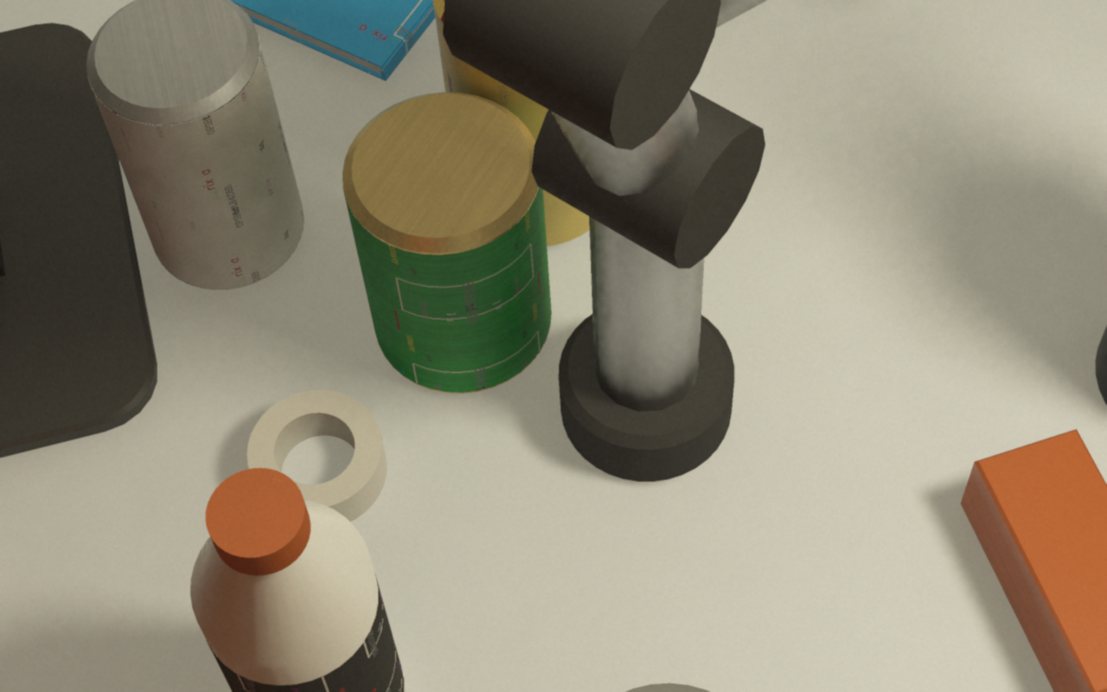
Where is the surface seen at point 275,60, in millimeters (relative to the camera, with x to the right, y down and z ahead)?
(-128, -131, 872)

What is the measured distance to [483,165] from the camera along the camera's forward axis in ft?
2.30

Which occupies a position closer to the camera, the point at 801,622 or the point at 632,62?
the point at 632,62

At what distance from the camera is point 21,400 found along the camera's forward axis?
771 millimetres

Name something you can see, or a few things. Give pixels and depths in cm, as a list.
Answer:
- can (199,138): 71.6 cm

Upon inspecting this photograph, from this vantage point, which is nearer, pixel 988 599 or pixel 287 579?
pixel 287 579

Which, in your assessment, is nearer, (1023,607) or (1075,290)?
(1023,607)

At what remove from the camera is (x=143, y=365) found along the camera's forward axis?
0.78m

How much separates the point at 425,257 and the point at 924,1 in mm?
315

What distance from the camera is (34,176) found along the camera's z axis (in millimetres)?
830

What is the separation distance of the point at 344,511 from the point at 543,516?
7.8cm

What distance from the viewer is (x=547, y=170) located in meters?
0.62

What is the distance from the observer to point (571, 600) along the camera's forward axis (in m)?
0.73

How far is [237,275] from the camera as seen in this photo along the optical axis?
795 millimetres

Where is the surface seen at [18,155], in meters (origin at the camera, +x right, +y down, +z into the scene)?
(-0.236, -0.084, 0.836)

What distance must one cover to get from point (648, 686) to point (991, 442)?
23.0 centimetres

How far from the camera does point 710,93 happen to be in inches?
33.57

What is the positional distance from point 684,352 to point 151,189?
221mm
